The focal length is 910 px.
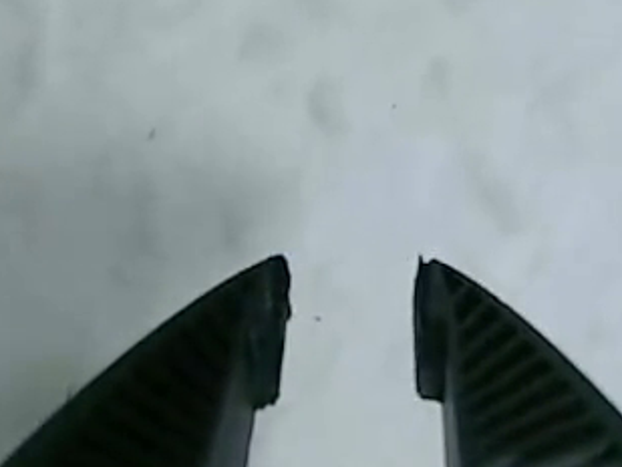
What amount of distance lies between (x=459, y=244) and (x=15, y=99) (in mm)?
87

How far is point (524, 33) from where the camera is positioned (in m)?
0.188

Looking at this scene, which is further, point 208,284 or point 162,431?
point 208,284

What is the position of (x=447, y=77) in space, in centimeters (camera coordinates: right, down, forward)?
(2.8, -3.2, 18.3)

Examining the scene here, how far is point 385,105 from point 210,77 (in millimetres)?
35

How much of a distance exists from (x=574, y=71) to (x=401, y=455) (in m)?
0.087

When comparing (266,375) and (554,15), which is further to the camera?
(554,15)

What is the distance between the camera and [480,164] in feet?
0.596

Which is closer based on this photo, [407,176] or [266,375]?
[266,375]

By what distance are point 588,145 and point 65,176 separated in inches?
4.11

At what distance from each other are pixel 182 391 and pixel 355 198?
2.91 inches

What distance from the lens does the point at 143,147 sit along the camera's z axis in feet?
0.549

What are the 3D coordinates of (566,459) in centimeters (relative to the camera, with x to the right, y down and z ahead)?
(2.7, 2.4, 9.7)

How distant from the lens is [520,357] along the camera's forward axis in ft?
0.376

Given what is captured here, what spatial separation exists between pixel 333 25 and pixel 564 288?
0.230ft

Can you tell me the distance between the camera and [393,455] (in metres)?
0.171

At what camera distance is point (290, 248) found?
0.562 feet

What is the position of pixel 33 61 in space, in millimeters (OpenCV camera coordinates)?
(-50, -31, 165)

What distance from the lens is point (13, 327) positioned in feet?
0.521

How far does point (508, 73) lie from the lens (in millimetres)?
186

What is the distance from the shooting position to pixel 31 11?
166 millimetres
